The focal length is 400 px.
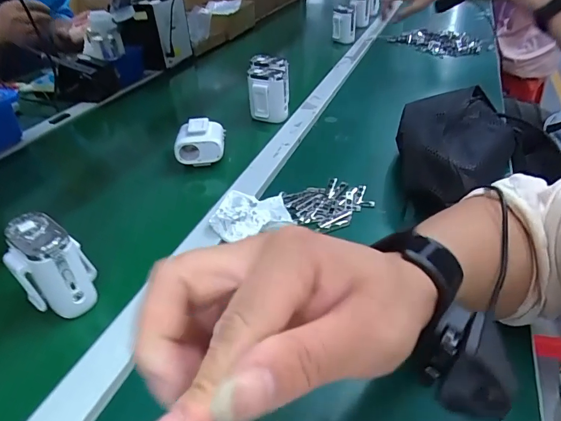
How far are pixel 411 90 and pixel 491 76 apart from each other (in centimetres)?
19.3

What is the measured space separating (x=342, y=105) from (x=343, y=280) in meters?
0.674

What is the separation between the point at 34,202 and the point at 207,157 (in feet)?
1.384

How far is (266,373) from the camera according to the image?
0.120 m

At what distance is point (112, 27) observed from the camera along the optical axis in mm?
833

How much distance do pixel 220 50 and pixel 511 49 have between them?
1125mm

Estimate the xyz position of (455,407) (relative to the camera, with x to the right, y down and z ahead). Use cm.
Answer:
(8.1, 9.1, 18.3)

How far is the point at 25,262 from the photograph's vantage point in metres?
0.326

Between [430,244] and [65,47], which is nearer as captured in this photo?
[430,244]

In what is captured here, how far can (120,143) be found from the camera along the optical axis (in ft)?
3.189

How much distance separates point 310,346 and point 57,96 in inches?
33.58

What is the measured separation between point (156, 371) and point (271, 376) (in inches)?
1.70

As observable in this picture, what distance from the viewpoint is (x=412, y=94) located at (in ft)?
2.979

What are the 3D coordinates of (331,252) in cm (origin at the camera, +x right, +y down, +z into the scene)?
(2.0, 1.7, 15.6)

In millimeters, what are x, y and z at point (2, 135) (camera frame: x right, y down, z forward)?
(-453, -121, 642)

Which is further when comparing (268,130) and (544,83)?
(544,83)

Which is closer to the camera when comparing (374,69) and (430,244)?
(430,244)

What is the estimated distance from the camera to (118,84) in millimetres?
887

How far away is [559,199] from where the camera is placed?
11.33 inches

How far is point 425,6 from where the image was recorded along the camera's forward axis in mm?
988

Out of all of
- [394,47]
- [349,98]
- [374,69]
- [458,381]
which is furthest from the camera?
[394,47]

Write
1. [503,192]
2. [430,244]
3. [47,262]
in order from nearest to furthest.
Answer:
[430,244] → [503,192] → [47,262]

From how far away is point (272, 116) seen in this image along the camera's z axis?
27.21 inches
